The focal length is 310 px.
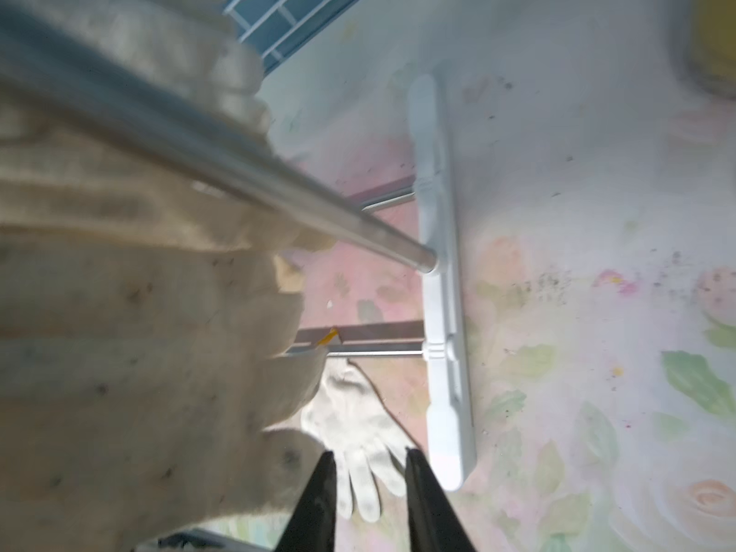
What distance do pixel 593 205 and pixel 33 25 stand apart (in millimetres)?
350

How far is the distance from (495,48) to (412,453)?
0.401 metres

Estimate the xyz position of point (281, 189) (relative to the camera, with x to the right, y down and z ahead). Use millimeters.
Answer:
(-38, -34, 135)

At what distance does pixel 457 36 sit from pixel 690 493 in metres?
0.459

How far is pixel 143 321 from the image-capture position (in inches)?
3.99

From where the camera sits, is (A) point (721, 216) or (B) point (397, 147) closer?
(A) point (721, 216)

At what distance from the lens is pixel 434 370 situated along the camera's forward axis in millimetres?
293

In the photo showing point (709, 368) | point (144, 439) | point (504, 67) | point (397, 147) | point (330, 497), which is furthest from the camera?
point (397, 147)

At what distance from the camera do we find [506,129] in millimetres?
331

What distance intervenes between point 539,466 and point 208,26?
1.321 feet

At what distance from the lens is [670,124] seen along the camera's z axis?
264 millimetres

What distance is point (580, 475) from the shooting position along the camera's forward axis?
10.26 inches

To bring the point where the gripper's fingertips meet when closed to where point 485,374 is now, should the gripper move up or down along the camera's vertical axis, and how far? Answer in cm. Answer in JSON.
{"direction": "down", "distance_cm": 3.8}

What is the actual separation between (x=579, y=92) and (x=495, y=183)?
4.02 inches

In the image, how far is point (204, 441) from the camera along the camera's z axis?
116 millimetres

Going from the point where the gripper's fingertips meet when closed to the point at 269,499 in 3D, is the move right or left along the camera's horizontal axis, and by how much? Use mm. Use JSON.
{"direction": "left", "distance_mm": 42}

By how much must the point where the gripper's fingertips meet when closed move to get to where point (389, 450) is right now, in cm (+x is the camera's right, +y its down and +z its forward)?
(2.5, 13.1, 25.2)

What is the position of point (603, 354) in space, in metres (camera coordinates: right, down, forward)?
(0.199, 0.063, 0.265)

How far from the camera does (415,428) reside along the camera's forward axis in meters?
0.338

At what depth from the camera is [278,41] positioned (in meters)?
0.546

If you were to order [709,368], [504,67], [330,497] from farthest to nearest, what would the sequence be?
1. [504,67]
2. [709,368]
3. [330,497]

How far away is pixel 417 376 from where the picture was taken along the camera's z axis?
1.128 feet

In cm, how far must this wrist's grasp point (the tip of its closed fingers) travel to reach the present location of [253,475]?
6.6

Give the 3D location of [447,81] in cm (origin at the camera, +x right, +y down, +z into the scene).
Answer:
(9.3, -21.4, 37.5)

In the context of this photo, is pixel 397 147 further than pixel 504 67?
Yes

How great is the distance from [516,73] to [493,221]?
0.148m

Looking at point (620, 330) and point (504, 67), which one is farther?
point (504, 67)
